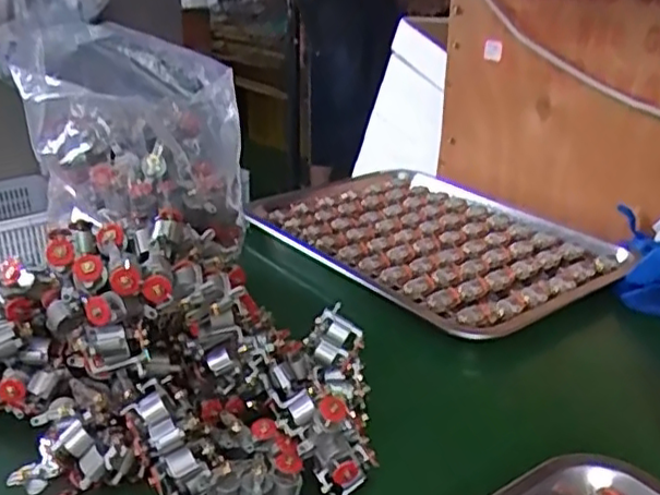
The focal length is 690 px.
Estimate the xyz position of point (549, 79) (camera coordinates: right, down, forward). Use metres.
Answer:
(0.232, -0.178, 0.733)

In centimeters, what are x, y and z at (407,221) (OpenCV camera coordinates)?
(8.2, -2.7, 73.3)

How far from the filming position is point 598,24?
2.227ft

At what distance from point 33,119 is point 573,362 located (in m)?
0.446

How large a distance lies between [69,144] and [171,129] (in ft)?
0.224

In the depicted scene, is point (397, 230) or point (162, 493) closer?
point (162, 493)

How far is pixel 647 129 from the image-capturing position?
0.670 m

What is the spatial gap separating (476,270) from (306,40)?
1586mm

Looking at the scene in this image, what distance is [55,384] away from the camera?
1.321ft

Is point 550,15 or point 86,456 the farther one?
point 550,15

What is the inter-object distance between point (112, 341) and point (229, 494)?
0.334 feet

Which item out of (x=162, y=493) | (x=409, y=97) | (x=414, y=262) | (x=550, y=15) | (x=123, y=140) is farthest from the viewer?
(x=409, y=97)

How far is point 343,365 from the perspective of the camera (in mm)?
449

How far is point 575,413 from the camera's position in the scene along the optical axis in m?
0.475

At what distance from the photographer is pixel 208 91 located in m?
0.489

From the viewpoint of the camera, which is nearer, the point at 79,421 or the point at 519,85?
the point at 79,421

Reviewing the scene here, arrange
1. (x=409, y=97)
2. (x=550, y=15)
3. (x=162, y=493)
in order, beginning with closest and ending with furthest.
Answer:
1. (x=162, y=493)
2. (x=550, y=15)
3. (x=409, y=97)

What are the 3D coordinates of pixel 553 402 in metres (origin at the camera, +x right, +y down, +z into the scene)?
(0.156, 0.109, 0.485)

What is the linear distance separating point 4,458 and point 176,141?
0.736 ft

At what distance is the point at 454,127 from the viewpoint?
2.826ft

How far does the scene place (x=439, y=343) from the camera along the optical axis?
553 millimetres

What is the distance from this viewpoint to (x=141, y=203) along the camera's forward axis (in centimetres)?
45.3

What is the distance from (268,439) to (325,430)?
0.046m
